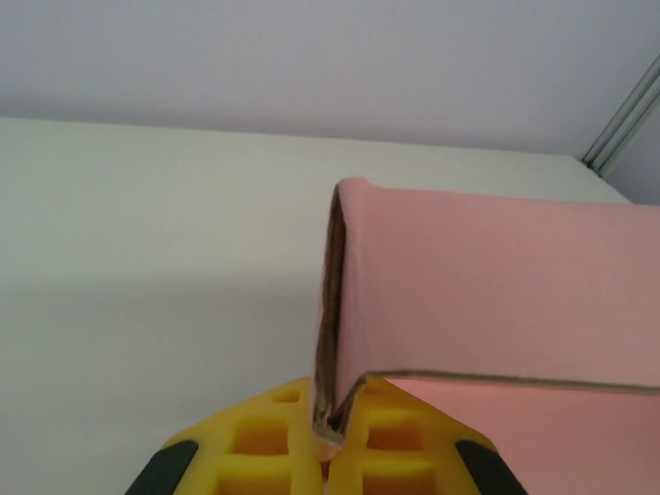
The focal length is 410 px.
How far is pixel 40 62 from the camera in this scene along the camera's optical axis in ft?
1.348

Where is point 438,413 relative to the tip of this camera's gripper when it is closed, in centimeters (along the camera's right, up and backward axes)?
(1.8, 0.5, 2.1)

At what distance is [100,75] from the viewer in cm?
43.6

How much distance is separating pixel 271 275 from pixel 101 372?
143 mm

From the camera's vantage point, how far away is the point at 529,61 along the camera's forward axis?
0.583 metres

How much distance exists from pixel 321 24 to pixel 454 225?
1.546 ft

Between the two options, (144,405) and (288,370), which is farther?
(288,370)

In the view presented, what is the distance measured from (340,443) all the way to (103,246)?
0.322m

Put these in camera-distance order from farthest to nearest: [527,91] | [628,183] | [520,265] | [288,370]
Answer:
[628,183], [527,91], [288,370], [520,265]

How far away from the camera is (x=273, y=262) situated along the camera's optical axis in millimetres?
356

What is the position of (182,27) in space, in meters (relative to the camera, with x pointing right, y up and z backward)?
(-0.153, 0.233, -0.425)

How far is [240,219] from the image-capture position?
1.273 feet

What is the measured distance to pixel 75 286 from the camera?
293mm

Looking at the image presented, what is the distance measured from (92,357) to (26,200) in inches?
6.88

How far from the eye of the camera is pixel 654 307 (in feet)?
0.184

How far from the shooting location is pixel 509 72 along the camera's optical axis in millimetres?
589

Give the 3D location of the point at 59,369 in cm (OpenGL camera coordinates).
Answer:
(-16.5, -7.5, -24.7)

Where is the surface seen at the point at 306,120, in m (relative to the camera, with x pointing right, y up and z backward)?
(-0.026, 0.173, -0.549)

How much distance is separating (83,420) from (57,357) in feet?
0.156

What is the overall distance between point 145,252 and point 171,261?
23 mm

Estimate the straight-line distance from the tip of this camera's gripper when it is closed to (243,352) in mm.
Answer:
205

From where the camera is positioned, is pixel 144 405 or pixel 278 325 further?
pixel 278 325

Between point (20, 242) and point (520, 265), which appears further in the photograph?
point (20, 242)

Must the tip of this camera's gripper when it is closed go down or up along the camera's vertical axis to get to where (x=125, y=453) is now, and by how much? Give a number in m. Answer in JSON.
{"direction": "down", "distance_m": 0.080}

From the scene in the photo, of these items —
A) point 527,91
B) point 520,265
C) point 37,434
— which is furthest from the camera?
point 527,91

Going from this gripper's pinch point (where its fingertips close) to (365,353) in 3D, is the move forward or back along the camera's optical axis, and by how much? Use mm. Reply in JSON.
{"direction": "back", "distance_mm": 41}

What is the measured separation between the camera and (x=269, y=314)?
31.5 centimetres
